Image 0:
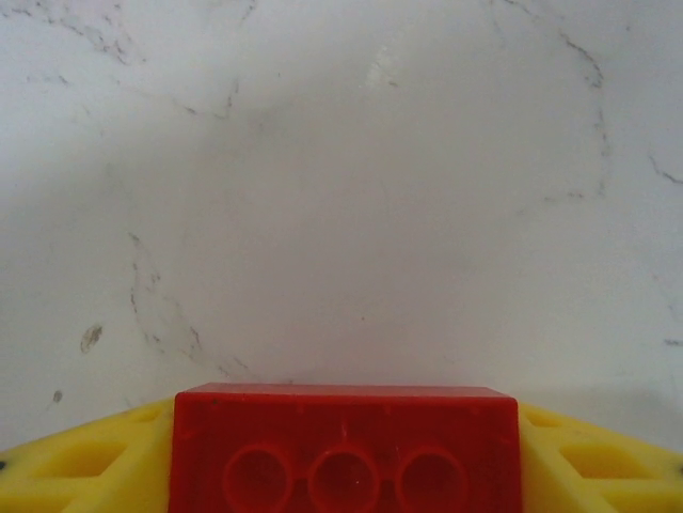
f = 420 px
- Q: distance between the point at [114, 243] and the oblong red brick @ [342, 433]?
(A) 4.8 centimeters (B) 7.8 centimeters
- B
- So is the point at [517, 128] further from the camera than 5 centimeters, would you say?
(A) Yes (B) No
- A
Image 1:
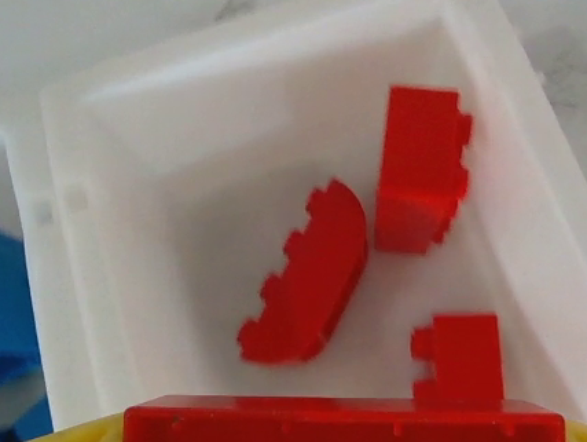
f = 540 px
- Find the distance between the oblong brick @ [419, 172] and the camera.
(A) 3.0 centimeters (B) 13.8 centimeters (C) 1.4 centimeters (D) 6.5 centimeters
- B
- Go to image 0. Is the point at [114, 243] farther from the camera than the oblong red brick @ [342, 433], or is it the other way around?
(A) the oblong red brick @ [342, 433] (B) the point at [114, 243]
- B
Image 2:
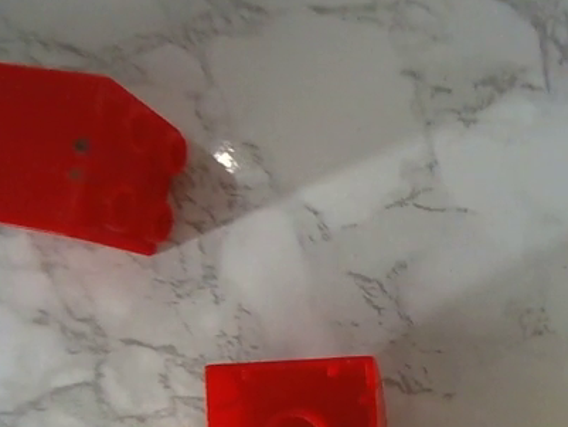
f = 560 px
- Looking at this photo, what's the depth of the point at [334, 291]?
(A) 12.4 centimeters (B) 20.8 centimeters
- A
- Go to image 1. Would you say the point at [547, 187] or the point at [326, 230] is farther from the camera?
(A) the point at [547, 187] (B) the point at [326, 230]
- B
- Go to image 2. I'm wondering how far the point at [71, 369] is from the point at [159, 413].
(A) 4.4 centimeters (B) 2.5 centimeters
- B
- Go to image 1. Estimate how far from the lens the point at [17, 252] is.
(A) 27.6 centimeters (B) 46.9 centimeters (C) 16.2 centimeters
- C
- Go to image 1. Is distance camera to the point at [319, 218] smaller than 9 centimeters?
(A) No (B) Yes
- A
